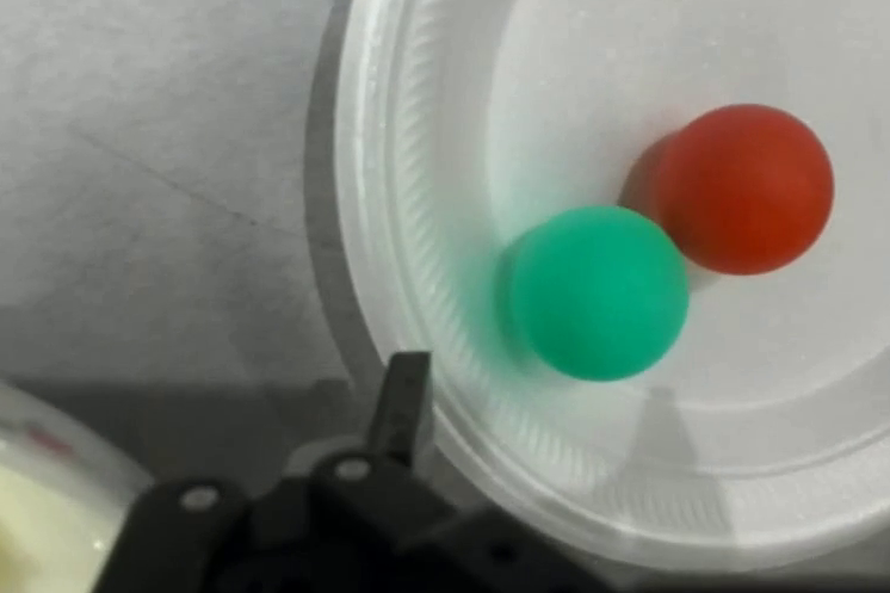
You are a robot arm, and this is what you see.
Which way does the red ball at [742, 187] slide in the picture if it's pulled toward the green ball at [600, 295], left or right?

left

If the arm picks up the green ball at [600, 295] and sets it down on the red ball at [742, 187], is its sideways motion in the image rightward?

yes

